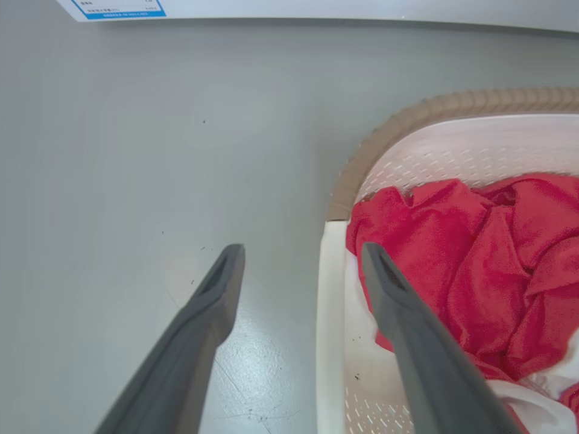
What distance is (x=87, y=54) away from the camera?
0.933 ft

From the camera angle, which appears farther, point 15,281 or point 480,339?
point 15,281

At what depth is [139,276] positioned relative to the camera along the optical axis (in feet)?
0.883

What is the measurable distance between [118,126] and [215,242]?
5.41 inches

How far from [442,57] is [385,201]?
0.170m

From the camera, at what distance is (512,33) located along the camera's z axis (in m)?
0.283

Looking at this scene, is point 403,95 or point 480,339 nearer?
point 480,339

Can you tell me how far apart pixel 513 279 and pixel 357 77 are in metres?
0.220

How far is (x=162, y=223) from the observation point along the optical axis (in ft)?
0.895

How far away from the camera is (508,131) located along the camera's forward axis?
0.153m

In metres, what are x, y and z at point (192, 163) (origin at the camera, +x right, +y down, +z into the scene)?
(-0.089, -0.048, 0.277)

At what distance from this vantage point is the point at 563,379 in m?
0.170

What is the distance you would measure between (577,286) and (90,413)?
1.312ft

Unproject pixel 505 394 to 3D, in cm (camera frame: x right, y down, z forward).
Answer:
(13.7, 11.4, 17.0)

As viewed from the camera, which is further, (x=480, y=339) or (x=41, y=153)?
(x=41, y=153)

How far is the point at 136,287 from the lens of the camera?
26.8 centimetres

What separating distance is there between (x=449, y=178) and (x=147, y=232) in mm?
259

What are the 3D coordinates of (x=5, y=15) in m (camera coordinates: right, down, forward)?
(-0.277, -0.197, 0.291)

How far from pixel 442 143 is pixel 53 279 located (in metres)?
0.333

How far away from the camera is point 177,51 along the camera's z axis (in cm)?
28.4

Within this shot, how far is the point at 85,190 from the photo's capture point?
0.902ft
